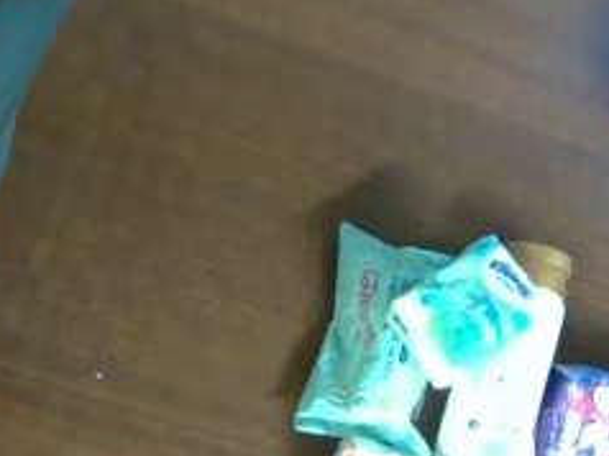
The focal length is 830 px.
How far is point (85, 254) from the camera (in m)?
0.49
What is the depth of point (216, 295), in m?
0.49
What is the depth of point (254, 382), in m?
0.49
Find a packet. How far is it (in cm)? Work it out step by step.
Position in the image: (364, 390)
Opposite edges: (361, 438), (406, 248)
Apparent size = √((406 − 361)² + (438 − 248)²) = 195 px
Actual size ≈ 11.3 cm
Distance from the camera = focal length × actual size / apparent size = 830 × 11.3 / 195 = 48.1 cm
